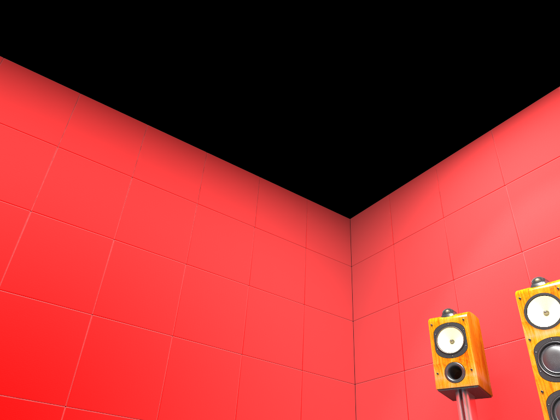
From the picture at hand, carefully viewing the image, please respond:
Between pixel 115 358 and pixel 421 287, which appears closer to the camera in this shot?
pixel 115 358

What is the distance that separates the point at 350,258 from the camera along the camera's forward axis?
427 cm

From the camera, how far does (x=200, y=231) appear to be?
3469 millimetres

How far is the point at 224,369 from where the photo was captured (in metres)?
3.10

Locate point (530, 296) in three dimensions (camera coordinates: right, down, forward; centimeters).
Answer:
(111, 39, 216)

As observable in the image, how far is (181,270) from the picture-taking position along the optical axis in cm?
323

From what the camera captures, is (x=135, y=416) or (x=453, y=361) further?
(x=135, y=416)

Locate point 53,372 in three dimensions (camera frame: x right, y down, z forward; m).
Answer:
(-1.18, 0.85, 2.53)

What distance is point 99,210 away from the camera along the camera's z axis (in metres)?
3.09

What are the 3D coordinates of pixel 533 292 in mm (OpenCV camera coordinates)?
(1126, 366, 2155)

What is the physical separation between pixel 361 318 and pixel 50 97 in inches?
110

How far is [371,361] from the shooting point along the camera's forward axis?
3.61 meters

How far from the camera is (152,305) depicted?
118 inches

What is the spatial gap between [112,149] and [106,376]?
151cm

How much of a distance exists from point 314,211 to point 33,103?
2.32 metres

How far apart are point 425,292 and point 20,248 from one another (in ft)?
8.52

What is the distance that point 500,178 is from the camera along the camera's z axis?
3232mm

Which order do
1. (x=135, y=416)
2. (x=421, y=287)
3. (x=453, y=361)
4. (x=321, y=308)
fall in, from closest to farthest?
(x=453, y=361) < (x=135, y=416) < (x=421, y=287) < (x=321, y=308)

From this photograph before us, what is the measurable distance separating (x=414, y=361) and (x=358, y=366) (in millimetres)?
554

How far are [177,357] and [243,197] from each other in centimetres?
138

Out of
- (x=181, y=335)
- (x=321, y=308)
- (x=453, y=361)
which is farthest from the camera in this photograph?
(x=321, y=308)

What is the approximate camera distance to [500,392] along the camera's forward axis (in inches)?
106

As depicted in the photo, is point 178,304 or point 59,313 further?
point 178,304
